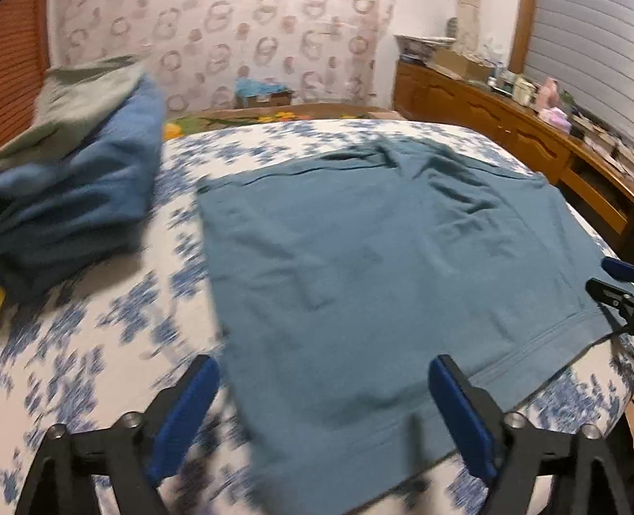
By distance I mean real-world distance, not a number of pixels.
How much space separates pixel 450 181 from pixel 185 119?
1275 millimetres

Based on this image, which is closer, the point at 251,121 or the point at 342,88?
the point at 251,121

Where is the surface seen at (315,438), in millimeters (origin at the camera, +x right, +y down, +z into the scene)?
(-1, 79, 113)

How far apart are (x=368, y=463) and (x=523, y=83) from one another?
6.536 feet

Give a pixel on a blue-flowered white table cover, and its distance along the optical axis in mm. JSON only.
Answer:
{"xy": [88, 334], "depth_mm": 144}

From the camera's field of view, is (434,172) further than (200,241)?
Yes

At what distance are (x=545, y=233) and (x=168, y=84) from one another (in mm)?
2093

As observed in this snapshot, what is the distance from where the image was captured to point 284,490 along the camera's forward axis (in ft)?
0.314

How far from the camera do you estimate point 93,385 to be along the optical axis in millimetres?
121

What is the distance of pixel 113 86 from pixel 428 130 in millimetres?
439

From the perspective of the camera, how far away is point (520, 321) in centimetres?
17.0

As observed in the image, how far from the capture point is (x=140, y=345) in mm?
145

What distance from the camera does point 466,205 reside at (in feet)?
0.849

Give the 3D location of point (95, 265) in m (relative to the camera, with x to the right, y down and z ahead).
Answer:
(-0.173, 0.002, 0.187)

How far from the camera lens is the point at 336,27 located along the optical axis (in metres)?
1.589

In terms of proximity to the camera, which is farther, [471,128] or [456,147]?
[471,128]

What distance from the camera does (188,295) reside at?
174 millimetres

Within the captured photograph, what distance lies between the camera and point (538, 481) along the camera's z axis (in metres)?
0.090
